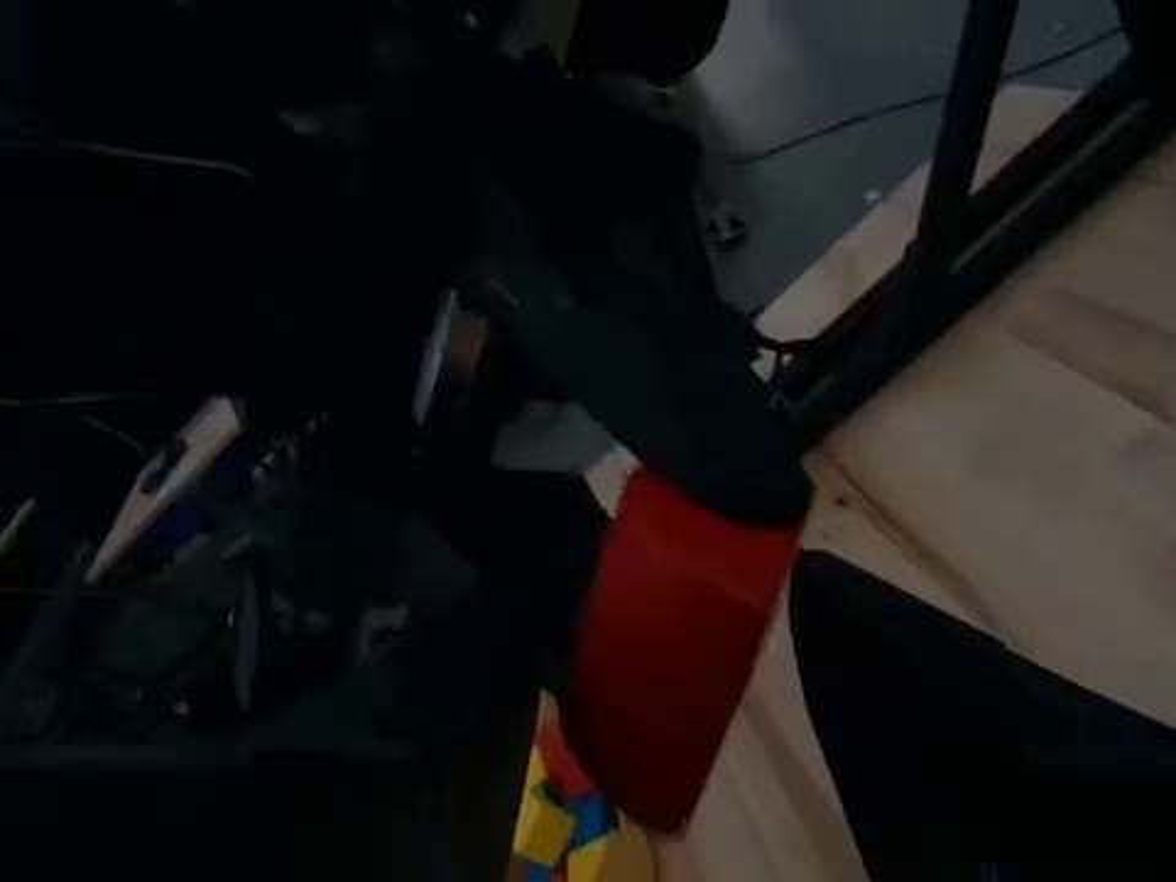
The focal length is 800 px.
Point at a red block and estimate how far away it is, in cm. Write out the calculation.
Position in the image: (667, 640)
Edge pixels: (605, 789), (712, 513)
Span in the image = √((712 − 605)² + (789 − 513)²) = 296 px
True span ≈ 3.1 cm
Depth = focal length × true span / span in the image = 800 × 3.1 / 296 = 8.4 cm
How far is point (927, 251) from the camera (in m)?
0.538
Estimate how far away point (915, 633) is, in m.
0.078
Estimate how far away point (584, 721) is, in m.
0.084
